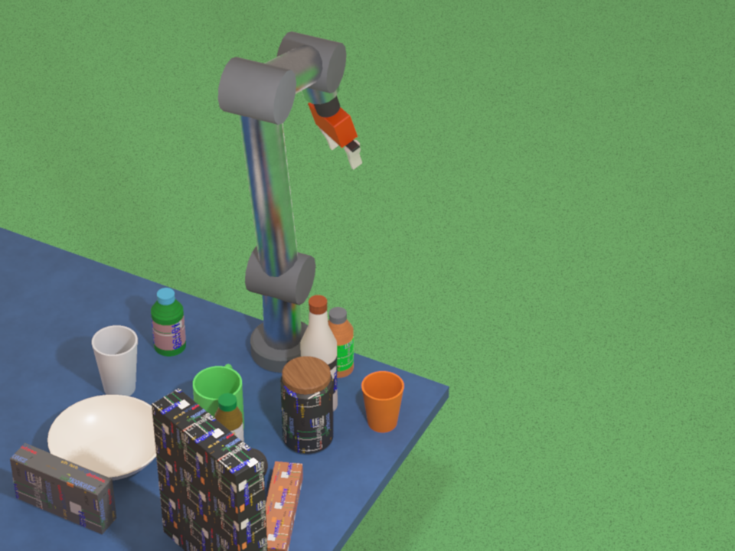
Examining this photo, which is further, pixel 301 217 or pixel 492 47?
pixel 492 47

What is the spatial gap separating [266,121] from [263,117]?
16 millimetres

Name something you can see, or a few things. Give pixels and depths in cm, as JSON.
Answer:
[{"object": "cup", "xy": [116, 359], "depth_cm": 328.2}, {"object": "jar", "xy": [307, 405], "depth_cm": 317.6}]

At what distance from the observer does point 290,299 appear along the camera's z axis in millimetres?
3299

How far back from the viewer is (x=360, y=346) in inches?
180.07

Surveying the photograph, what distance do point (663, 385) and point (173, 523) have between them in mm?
1709

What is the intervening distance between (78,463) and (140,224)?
174.3 centimetres

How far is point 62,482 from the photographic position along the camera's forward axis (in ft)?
10.124

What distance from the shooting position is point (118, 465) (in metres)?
3.229

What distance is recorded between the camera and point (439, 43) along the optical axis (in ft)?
18.165

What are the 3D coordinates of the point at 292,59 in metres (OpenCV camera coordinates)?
(-0.119, -0.344, 3.142)

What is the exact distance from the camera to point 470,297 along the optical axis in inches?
185.30

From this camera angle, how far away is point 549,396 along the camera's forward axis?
4446 mm

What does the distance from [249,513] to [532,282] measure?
196.3cm

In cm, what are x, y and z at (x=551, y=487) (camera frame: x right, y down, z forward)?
(39.4, 45.5, 423.1)

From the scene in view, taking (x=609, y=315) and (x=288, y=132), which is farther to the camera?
(x=288, y=132)

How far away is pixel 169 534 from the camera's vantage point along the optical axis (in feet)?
10.200

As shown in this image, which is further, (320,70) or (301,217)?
(301,217)
